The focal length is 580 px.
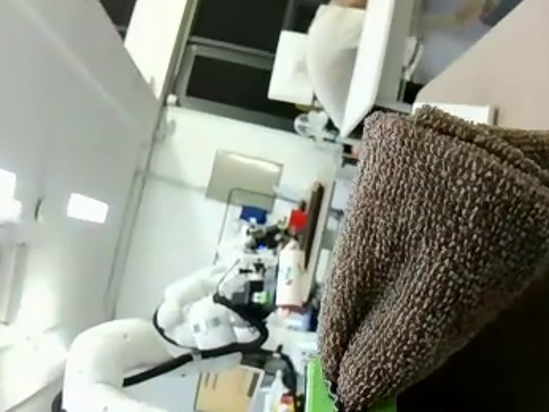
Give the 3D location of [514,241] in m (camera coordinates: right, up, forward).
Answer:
(0.042, -0.006, 0.096)

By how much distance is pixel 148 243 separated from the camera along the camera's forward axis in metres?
5.929

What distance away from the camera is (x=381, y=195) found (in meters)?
0.111

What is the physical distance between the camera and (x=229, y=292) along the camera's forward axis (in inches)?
48.21

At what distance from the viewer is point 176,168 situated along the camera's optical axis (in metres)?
6.038

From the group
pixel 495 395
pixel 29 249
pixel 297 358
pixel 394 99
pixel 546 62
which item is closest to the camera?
pixel 495 395

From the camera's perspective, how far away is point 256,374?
3.240 metres

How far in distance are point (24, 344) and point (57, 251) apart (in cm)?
75.7

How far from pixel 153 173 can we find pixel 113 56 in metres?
1.732

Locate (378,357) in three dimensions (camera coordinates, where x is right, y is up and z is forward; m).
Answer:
(0.021, -0.030, 0.112)

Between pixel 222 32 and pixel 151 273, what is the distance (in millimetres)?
2746

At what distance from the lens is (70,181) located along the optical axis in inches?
163.07

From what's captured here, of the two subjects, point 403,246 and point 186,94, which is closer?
point 403,246

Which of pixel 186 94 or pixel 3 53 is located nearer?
pixel 3 53

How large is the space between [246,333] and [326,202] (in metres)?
1.272

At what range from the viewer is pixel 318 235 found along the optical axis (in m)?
2.423

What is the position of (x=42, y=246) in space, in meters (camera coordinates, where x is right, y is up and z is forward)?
(-1.604, -0.274, 3.780)

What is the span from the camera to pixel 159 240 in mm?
5946

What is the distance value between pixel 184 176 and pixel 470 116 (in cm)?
545.5

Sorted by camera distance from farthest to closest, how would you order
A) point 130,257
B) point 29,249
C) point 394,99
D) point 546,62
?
1. point 130,257
2. point 29,249
3. point 394,99
4. point 546,62

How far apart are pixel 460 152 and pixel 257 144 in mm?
6078

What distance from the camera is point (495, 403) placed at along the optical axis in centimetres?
12.9

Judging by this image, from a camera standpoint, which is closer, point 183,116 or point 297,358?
point 297,358
